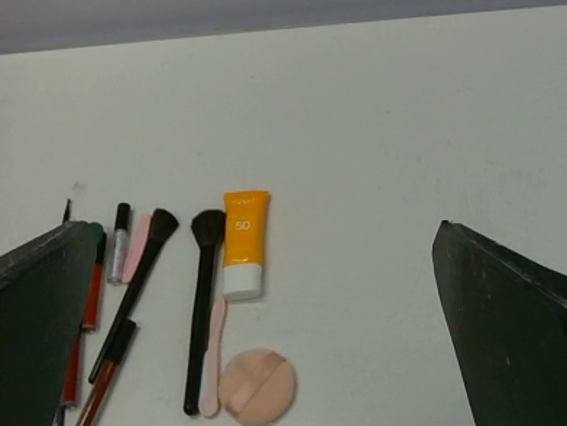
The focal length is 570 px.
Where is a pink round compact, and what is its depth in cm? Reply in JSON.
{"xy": [259, 380], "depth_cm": 44.2}
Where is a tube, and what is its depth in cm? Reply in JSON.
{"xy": [246, 207], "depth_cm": 54.5}
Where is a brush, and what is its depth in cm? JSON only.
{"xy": [209, 228], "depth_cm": 54.0}
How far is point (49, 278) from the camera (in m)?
0.121
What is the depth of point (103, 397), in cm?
46.0
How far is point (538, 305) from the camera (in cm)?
9.0
